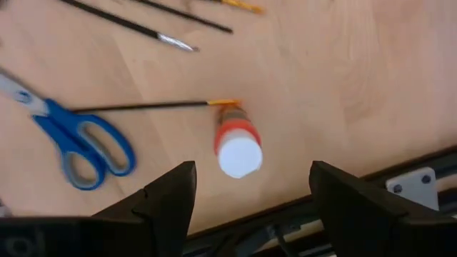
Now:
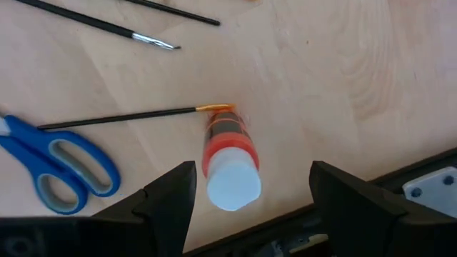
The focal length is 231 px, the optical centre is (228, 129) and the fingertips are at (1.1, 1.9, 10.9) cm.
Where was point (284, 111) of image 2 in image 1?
[285, 110]
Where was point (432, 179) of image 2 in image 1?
[411, 177]
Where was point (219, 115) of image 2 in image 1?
[227, 109]
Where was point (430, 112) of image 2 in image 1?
[411, 119]
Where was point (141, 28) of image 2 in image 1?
[165, 31]
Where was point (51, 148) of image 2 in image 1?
[79, 129]
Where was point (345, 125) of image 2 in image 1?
[338, 126]
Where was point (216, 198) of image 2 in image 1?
[227, 165]
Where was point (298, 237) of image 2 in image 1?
[290, 223]
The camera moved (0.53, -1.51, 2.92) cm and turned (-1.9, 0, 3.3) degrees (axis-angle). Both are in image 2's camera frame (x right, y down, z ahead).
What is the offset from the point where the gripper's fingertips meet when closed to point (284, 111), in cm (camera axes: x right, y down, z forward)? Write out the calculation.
Same point in image 1: (285, 110)
Lens distortion: small
Without the rotation = (285, 110) rotated by (1.9, 0, -3.3) degrees = (284, 99)
Shift in y = 99 - 111 = -12 px
Pixels from centre = 99 - 129 = -30 px
Depth = (focal length · move down - pixels from centre · move ahead) / shift = (231 · (-1.51) - (-30) · 2.92) / (-12) = (-348.81 - (-87.6)) / (-12) = -261.21 / (-12) = 21.8 cm
Right of the camera = (x - centre x) · depth / focal length = (284 - 228) · 21.8 / 231 = 5.3 cm
Down from the camera = (y - centre y) · depth / focal length = (111 - 129) · 21.8 / 231 = -1.7 cm
Offset = (right, down, depth) - fingertips = (5.3, -1.7, 21.8) - (1.1, 1.9, 10.9) = (4.2, -3.6, 10.9) cm
If I closed now, would that point be between the fingertips? no
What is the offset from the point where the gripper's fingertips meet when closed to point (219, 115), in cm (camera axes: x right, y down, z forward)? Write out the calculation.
Same point in image 1: (227, 109)
Lens distortion: small
Without the rotation = (227, 109) rotated by (1.9, 0, -3.3) degrees = (226, 101)
Shift in y = 101 - 115 = -14 px
Pixels from centre = 101 - 129 = -28 px
Depth = (focal length · move down - pixels from centre · move ahead) / shift = (231 · (-1.51) - (-28) · 2.92) / (-14) = (-348.81 - (-81.76)) / (-14) = -267.05 / (-14) = 19.1 cm
Right of the camera = (x - centre x) · depth / focal length = (219 - 228) · 19.1 / 231 = -0.7 cm
Down from the camera = (y - centre y) · depth / focal length = (115 - 129) · 19.1 / 231 = -1.2 cm
Offset = (right, down, depth) - fingertips = (-0.7, -1.2, 19.1) - (1.1, 1.9, 10.9) = (-1.8, -3.1, 8.2) cm
If I closed now, would that point be between the fingertips? no
